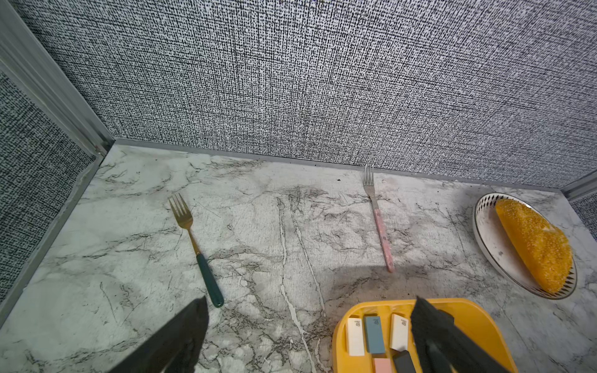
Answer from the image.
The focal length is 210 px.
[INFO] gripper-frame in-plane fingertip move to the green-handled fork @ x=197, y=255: 16.9 centimetres left / 14.7 centimetres down
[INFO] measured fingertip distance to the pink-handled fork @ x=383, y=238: 33.6 centimetres
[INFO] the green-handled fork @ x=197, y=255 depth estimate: 32.7 centimetres
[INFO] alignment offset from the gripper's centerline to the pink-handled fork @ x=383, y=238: 14.8 centimetres right / 16.8 centimetres down
